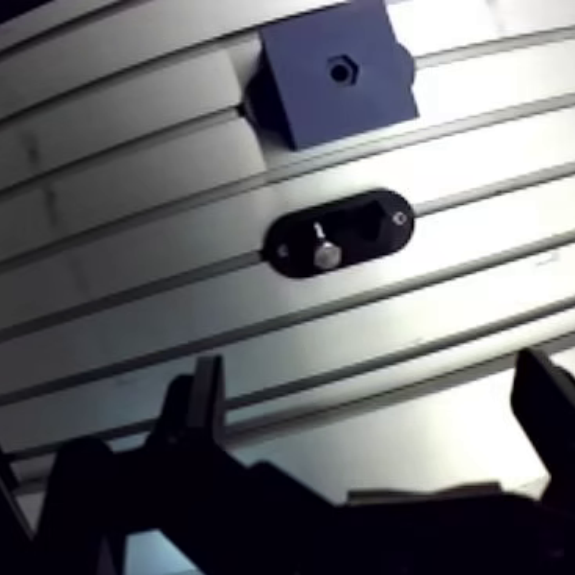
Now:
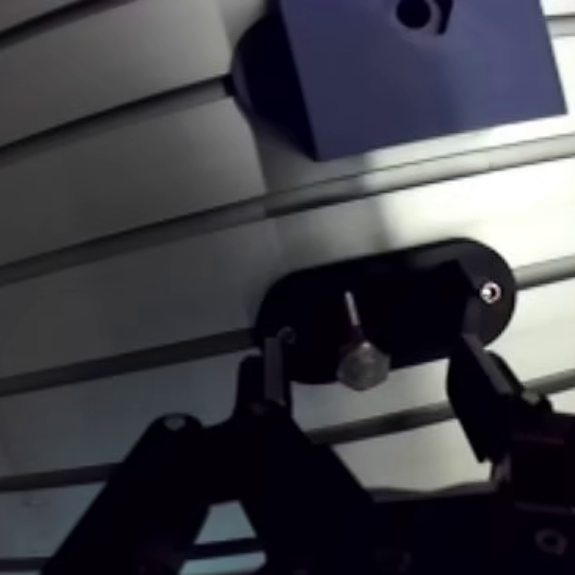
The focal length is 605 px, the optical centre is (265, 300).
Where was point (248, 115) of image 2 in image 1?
[254, 127]
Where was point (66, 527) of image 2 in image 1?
[146, 397]
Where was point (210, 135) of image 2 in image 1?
[232, 139]
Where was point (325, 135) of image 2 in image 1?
[299, 136]
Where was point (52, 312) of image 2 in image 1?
[139, 250]
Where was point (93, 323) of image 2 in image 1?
[166, 254]
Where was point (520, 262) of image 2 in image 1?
[418, 201]
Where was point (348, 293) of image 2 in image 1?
[316, 222]
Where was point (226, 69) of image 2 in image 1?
[238, 101]
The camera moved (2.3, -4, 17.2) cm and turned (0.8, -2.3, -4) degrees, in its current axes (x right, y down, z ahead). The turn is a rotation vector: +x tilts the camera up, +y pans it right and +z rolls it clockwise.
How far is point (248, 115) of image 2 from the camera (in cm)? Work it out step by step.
Same point in image 1: (254, 127)
Lens distortion: too large to triangulate
Estimated depth ≈ 22.5 cm
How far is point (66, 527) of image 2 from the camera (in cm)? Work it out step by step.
Same point in image 1: (146, 397)
Lens distortion: too large to triangulate
Estimated depth ≈ 27.4 cm
